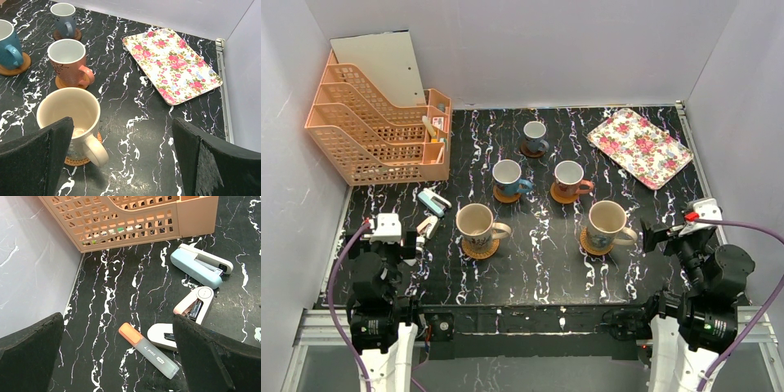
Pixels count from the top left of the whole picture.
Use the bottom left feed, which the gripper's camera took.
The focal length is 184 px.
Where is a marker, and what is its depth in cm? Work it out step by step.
Pixel: (148, 350)
Opposite edges: (121, 325), (175, 374)
Span in pixels = √((175 - 121)² + (374 - 325)²) = 73 px
True span ≈ 11.5 cm
Distance = focal length · true span / span in pixels = 184 · 11.5 / 73 = 29.0 cm
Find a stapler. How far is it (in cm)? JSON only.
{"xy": [202, 265], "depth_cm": 31.4}
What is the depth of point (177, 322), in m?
0.140
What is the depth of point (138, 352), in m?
0.308
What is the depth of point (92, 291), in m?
0.405
